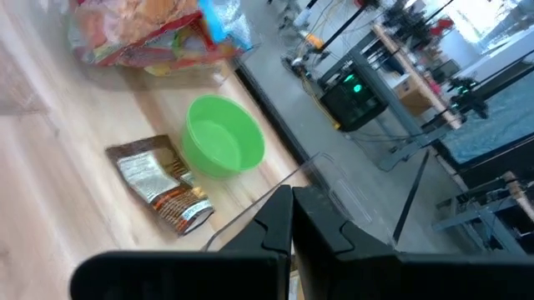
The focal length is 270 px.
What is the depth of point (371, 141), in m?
3.321
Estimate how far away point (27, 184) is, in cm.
23.1
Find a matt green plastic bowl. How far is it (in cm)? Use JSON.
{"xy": [223, 144], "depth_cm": 40.4}
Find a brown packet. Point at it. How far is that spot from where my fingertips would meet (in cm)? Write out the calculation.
Where the fingertips would meet: pixel (293, 197), depth ≈ 10.9 cm
Brown packet: pixel (154, 172), depth ≈ 31.1 cm
Forward = object depth - fingertip depth = 31.1 - 10.9 = 20.2 cm
Right of the fingertips ≈ -14.0 cm
Down from the fingertips ≈ 0.5 cm
Straight-line distance = √(forward² + right² + down²) = √(20.2² + (-14.0)² + 0.5²) = 24.6 cm
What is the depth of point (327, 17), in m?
3.490
